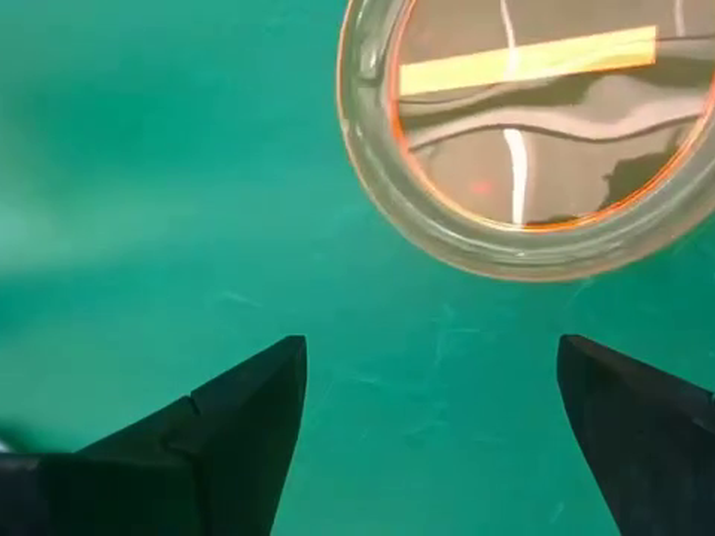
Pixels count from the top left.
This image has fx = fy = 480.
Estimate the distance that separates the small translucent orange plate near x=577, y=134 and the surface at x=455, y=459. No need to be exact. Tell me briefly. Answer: About 6 inches, straight-line.
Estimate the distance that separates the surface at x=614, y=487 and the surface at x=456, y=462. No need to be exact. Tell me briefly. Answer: About 6 inches, straight-line.
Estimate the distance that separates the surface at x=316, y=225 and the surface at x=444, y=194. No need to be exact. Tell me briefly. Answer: About 3 inches, straight-line.
